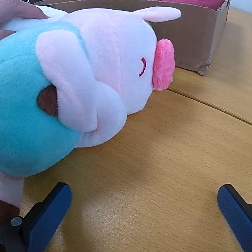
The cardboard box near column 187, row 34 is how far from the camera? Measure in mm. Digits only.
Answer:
156
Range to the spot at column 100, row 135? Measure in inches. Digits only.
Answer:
4.0
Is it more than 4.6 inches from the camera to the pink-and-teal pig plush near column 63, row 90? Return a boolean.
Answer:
false
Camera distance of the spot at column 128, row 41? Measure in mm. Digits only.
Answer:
92
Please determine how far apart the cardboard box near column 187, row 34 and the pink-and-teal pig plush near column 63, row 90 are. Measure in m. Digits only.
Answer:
0.148
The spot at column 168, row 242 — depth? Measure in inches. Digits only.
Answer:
3.4
